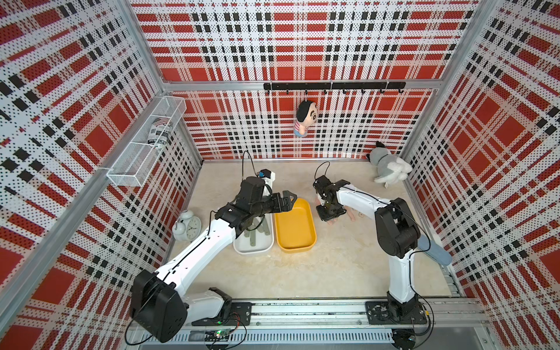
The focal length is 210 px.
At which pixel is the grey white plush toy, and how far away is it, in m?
(392, 169), 1.041 m
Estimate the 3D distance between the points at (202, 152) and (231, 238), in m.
0.850
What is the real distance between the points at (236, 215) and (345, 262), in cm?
54.0
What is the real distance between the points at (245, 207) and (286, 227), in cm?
40.4
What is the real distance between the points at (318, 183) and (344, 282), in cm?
39.1
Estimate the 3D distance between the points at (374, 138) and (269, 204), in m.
0.790
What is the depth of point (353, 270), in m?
0.852
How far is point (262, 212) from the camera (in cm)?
66.1
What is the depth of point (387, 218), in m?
0.534
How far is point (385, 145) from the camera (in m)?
1.194
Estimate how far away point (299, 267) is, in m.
0.856
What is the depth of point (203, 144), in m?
1.187
